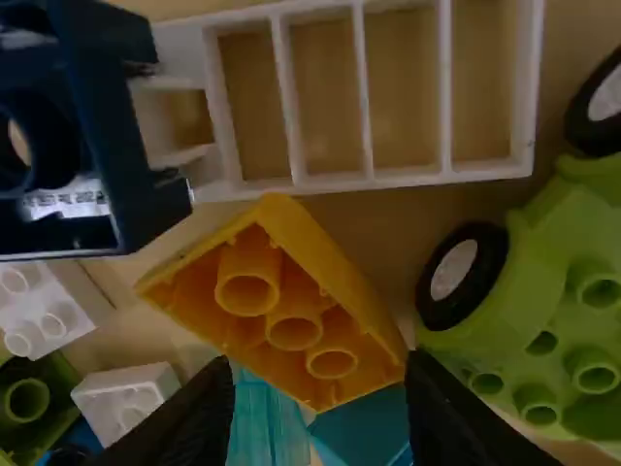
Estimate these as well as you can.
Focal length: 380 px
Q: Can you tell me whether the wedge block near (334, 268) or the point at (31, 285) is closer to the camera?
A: The wedge block near (334, 268)
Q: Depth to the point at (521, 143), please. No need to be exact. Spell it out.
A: Eight centimetres
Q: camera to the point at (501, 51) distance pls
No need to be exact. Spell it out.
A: Eight centimetres
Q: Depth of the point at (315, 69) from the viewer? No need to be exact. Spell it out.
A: Nine centimetres
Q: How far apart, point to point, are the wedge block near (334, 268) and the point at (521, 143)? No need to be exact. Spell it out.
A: Five centimetres
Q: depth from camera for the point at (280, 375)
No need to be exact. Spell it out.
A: Nine centimetres
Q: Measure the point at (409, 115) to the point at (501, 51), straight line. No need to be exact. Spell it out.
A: Two centimetres
